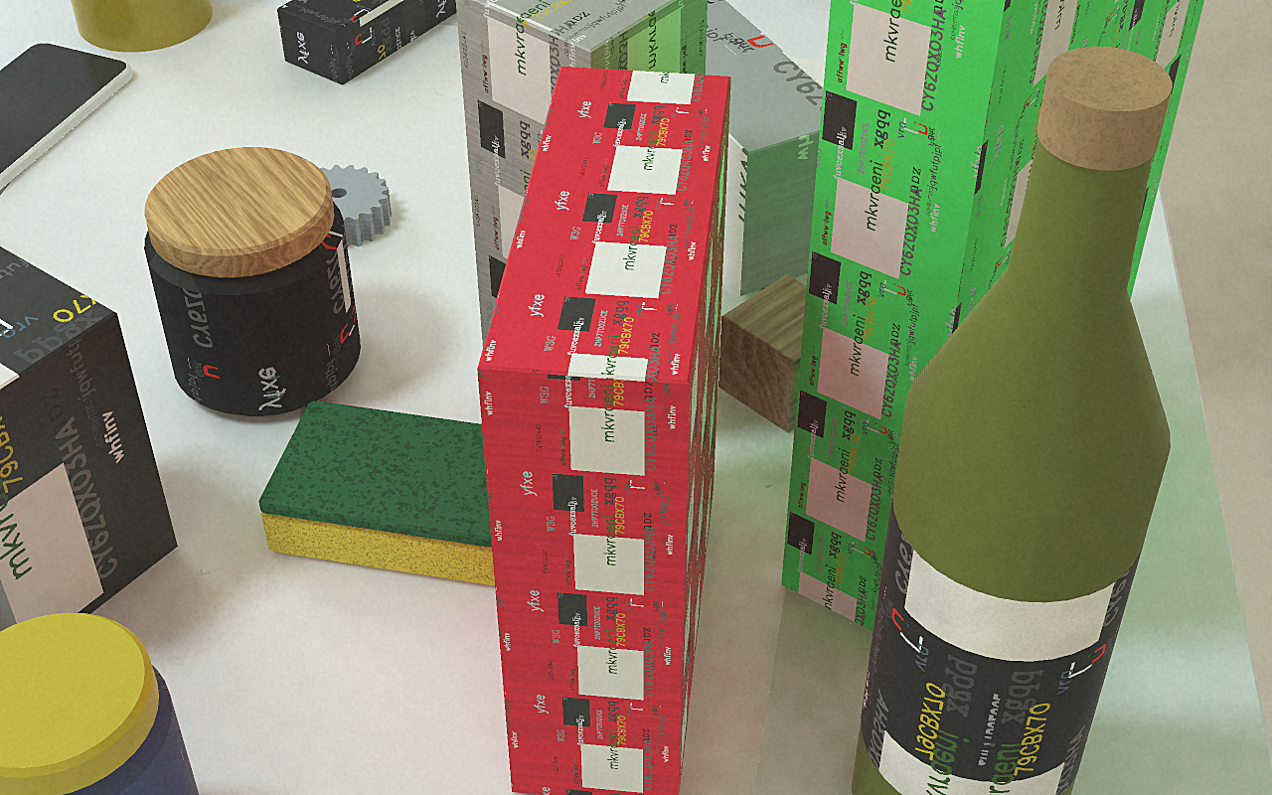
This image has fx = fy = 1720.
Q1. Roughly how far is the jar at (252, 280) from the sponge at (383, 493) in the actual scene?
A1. About 10.8 cm.

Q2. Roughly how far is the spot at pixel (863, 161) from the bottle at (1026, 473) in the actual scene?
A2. About 13.0 cm.

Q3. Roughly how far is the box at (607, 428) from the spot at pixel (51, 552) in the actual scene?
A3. About 27.0 cm.

